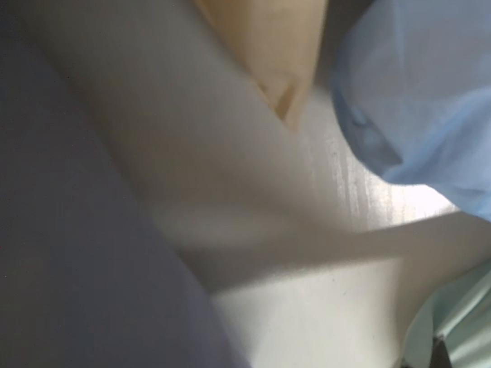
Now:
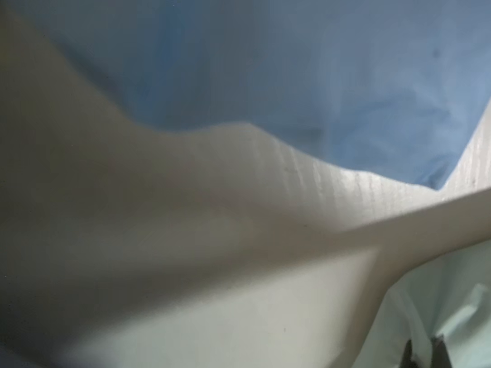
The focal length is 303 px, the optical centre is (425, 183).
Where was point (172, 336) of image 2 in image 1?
[298, 326]
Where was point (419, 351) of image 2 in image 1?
on the gripper
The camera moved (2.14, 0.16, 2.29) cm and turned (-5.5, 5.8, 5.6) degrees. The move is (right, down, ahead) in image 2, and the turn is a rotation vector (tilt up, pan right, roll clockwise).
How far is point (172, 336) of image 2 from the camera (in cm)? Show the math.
Match in image 1: (298, 326)
Lens distortion: small, but non-square pixels can throw off triangulation
Depth by eye ≈ 9.1 cm
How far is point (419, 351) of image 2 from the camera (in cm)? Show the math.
Match in image 1: it moves with the camera, so can't triangulate
Depth by eye ≈ 8.5 cm
